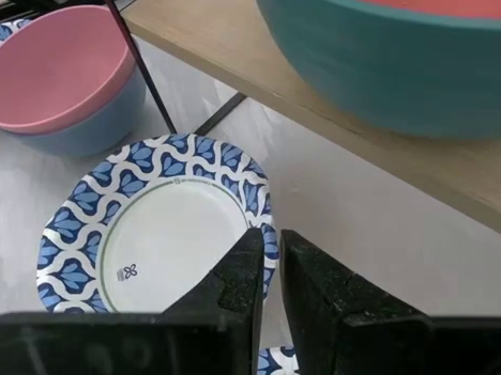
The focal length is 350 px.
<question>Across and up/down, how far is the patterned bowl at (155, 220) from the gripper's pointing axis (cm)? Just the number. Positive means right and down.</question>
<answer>-8.7, 8.1</answer>
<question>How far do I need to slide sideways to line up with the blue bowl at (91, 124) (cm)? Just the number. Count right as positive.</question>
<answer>-14.1</answer>
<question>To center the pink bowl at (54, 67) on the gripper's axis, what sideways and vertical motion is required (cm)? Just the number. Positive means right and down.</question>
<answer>-21.2, -4.4</answer>
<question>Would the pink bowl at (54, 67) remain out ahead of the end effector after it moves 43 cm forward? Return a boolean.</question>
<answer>False</answer>
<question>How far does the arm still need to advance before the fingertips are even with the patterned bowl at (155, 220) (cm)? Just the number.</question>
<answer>17.9</answer>
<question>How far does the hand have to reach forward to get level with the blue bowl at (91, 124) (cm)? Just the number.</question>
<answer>20.0</answer>
